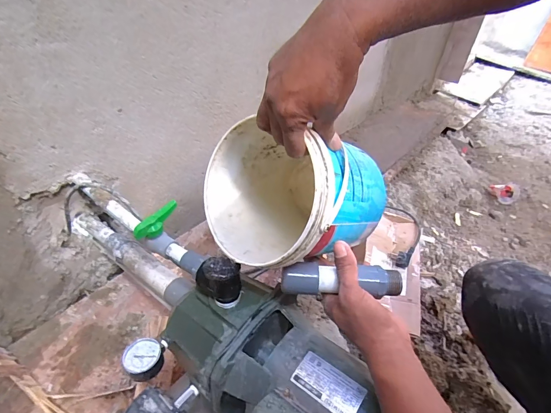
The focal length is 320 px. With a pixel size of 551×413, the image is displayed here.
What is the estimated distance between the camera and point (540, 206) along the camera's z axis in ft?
4.42

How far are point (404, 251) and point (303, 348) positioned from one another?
52.6cm

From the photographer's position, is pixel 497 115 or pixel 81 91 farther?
pixel 497 115

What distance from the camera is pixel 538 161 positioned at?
1653 millimetres

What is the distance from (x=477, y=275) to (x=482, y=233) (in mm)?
724

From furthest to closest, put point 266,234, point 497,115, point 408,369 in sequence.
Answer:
point 497,115 → point 266,234 → point 408,369

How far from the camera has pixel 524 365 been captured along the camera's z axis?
499 millimetres

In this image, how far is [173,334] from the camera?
0.45 m

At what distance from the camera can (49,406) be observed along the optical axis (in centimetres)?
56.2

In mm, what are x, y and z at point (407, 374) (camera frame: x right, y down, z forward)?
(128, 163, 314)

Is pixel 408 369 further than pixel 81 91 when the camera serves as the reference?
No

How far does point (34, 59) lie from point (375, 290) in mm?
593

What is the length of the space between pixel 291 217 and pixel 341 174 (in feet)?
0.53

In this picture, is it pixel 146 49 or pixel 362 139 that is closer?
pixel 146 49

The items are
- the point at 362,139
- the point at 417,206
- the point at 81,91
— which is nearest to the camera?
the point at 81,91

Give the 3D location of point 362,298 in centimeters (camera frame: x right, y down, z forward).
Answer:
(9.4, 10.0, 35.2)

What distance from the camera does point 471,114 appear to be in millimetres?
2032

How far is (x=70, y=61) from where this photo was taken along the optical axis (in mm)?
526

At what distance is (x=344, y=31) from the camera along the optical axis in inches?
10.33

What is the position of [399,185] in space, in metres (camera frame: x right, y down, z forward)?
(0.457, -0.076, 1.197)

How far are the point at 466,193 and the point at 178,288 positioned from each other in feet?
4.03

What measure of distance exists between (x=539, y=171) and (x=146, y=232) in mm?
1846

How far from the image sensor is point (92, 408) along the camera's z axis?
587 mm
